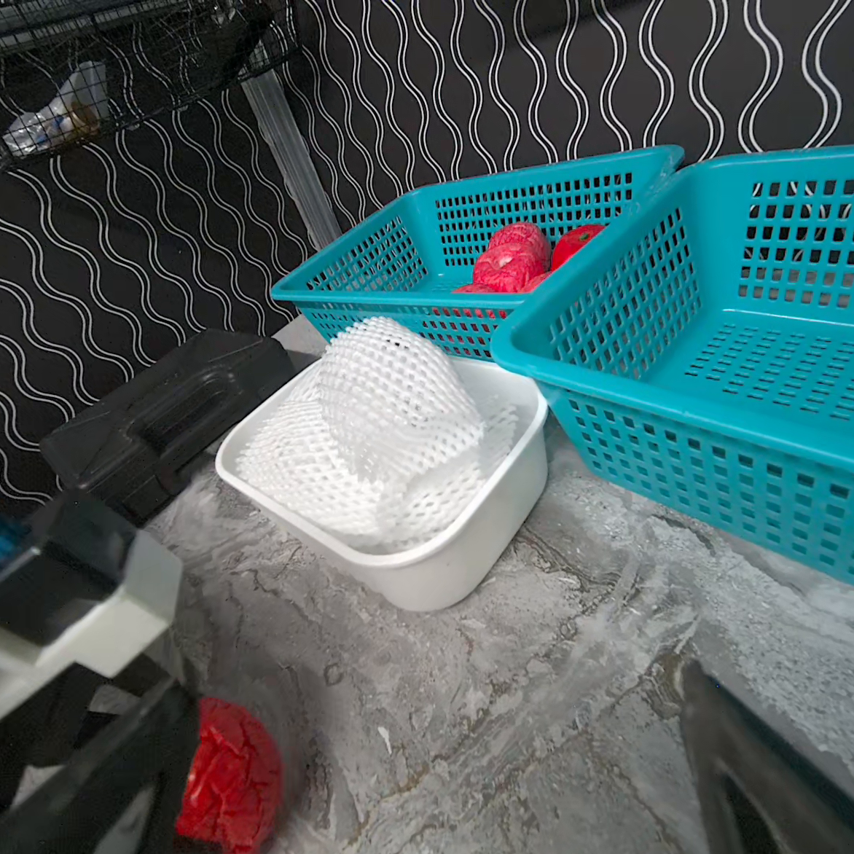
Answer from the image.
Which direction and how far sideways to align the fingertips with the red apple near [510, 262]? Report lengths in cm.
right 5.9
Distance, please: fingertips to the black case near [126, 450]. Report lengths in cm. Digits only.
45.0
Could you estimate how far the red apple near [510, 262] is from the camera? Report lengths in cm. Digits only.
45.9
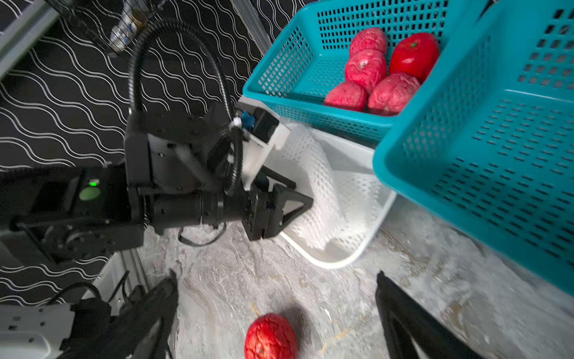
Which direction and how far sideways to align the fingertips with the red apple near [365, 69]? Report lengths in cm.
right 14.7
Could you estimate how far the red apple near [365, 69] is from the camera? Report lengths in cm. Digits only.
34.4
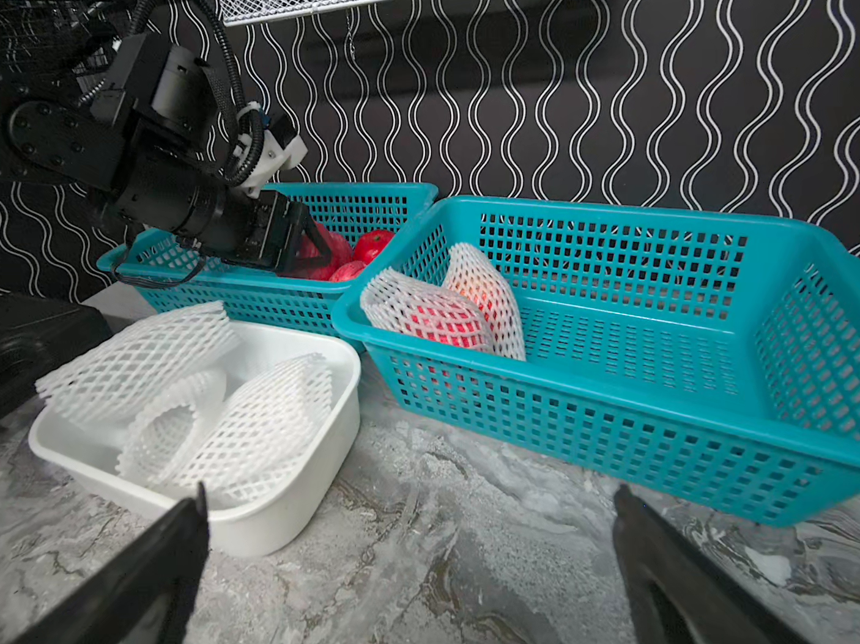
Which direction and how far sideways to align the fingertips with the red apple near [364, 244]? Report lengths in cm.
left 6.5
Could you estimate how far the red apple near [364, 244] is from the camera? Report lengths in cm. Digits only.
50.6
